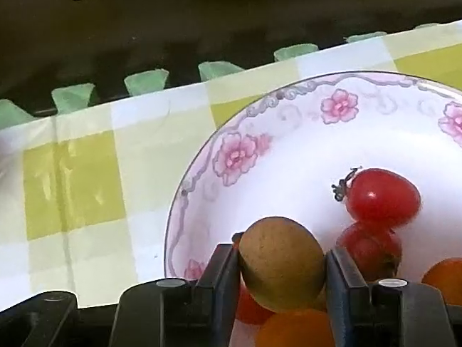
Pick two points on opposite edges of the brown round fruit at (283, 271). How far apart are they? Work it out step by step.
True span ≈ 2.8 cm
Endpoints: (276, 217), (289, 310)
Span in the image = √((289 - 276)² + (310 - 217)²) = 94 px
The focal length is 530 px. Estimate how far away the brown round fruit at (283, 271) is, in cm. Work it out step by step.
Distance = focal length × true span / span in the image = 530 × 2.8 / 94 = 15.8 cm
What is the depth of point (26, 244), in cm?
24.7
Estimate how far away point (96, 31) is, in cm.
28.8
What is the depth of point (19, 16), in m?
0.266
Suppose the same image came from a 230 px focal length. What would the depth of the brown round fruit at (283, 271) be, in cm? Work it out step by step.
Distance = focal length × true span / span in the image = 230 × 2.8 / 94 = 6.9 cm
